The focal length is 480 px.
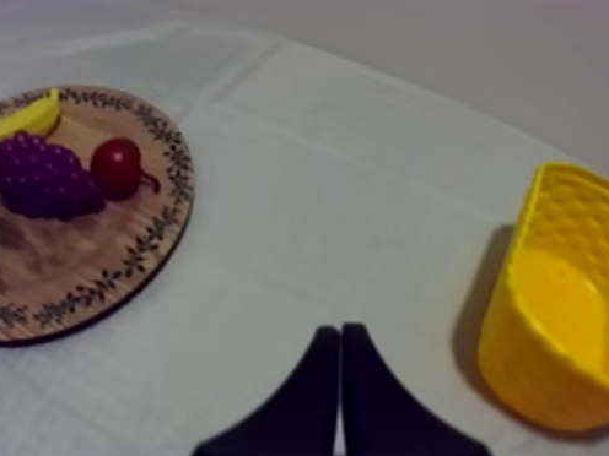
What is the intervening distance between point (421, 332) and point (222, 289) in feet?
0.516

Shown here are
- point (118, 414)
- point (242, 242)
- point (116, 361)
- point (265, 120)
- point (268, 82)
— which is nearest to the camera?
point (118, 414)

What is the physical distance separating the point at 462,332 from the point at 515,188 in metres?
0.213

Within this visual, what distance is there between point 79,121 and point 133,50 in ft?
0.503

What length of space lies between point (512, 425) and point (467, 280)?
0.451ft

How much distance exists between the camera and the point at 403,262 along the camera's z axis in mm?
404

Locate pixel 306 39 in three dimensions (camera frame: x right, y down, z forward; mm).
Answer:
(-2, -255, 614)

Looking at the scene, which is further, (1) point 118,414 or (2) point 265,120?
(2) point 265,120

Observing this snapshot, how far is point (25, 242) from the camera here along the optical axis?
13.73 inches

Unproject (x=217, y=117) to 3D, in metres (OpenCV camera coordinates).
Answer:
(-0.092, -0.116, 0.489)

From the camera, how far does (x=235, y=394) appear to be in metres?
0.306

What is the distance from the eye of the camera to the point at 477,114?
57.9cm

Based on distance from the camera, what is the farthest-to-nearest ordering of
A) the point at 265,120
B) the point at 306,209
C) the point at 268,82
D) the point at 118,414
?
the point at 268,82 > the point at 265,120 > the point at 306,209 > the point at 118,414

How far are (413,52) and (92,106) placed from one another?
0.394 meters

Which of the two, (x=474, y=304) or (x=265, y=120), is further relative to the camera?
(x=265, y=120)

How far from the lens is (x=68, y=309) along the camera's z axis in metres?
0.312

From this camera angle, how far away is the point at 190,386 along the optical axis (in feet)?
0.995

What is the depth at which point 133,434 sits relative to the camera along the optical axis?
0.899 ft

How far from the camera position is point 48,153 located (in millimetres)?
354

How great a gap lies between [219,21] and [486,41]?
36.6cm

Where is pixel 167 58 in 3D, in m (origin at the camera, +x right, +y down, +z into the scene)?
(-0.172, -0.208, 0.546)

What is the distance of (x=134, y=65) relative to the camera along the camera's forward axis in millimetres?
527

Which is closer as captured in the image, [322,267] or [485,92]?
[322,267]
